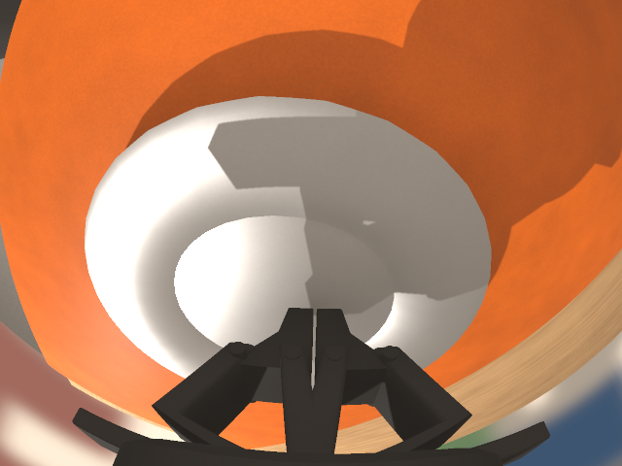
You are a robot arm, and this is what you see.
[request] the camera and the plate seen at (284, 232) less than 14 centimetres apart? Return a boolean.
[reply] true
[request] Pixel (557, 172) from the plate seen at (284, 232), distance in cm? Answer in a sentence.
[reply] As the crow flies, pixel (557, 172) to the plate seen at (284, 232) is 10.2 centimetres.
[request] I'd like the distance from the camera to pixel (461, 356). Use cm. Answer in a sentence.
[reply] From the viewpoint of this photo, pixel (461, 356) is 13.5 centimetres away.
